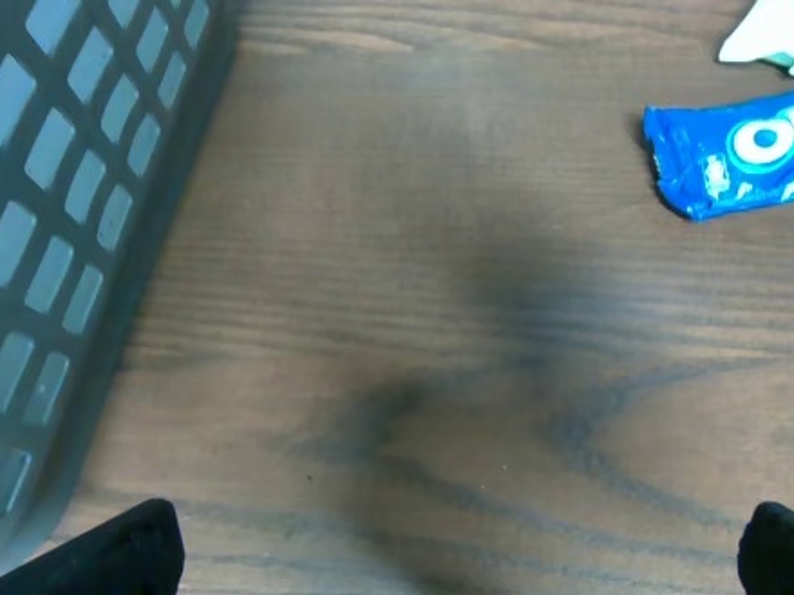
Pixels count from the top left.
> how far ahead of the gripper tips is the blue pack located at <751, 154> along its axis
201 millimeters
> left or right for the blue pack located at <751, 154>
right
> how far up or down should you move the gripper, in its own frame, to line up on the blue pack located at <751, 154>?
up: 26 millimeters
